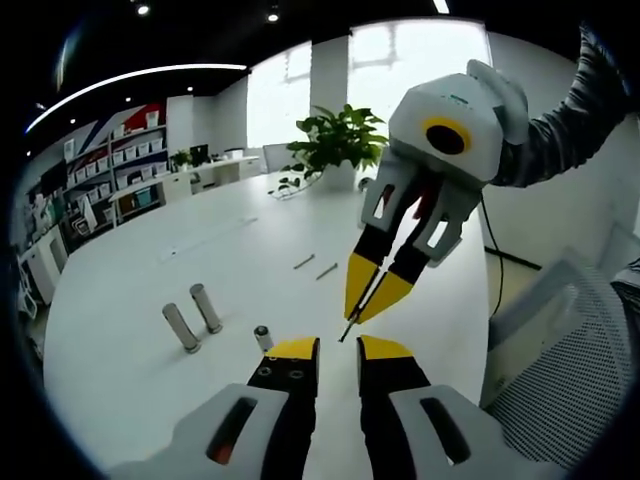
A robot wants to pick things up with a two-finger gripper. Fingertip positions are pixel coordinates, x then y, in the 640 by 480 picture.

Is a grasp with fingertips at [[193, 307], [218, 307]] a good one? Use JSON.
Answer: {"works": true}

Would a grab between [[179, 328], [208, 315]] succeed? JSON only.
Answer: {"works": false, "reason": "finger_hits_object"}

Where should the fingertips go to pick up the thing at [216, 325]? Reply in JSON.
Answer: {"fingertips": [[191, 315], [219, 301]]}

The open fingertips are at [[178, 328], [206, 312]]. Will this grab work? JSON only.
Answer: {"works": false, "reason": "finger_hits_object"}

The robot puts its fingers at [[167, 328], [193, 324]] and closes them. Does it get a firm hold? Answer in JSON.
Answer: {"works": true}

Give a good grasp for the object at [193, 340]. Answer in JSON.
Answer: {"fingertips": [[167, 337], [194, 319]]}

